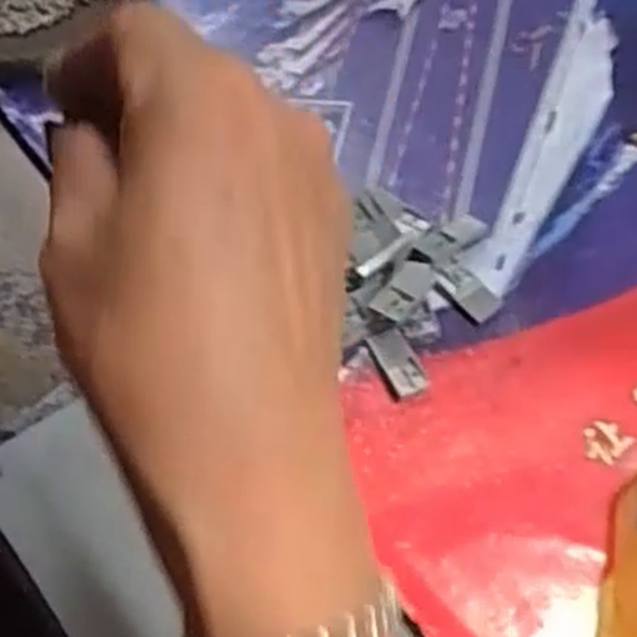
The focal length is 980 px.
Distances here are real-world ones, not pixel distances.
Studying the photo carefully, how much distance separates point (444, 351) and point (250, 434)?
0.200 m

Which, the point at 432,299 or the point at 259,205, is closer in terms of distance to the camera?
the point at 259,205

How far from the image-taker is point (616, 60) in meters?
0.450

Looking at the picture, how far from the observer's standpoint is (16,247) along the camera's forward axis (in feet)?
1.294

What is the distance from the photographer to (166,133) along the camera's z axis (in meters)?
0.203

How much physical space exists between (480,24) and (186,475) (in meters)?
0.330

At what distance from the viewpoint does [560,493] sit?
356 millimetres

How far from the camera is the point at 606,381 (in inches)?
14.77

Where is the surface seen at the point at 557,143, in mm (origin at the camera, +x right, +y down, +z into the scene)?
(97, -70, 428)

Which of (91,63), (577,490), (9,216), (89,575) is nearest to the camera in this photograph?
(91,63)

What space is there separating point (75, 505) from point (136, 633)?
0.049m

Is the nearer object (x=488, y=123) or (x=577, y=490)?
(x=577, y=490)

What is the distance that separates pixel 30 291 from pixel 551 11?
0.254 metres

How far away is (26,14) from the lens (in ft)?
1.452

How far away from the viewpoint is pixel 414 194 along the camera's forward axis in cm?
40.9

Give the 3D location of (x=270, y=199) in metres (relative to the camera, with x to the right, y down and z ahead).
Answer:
(-0.010, -0.024, 0.207)

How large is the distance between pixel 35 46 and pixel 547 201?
0.225 meters

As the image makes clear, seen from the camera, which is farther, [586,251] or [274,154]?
[586,251]

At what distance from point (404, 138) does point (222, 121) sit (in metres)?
0.230

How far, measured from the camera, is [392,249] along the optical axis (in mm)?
389

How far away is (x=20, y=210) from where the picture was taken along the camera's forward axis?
1.316ft

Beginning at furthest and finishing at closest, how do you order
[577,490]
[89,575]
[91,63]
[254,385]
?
[577,490], [89,575], [91,63], [254,385]

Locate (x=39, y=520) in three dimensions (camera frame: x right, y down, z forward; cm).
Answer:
(-9.6, 6.9, 32.8)
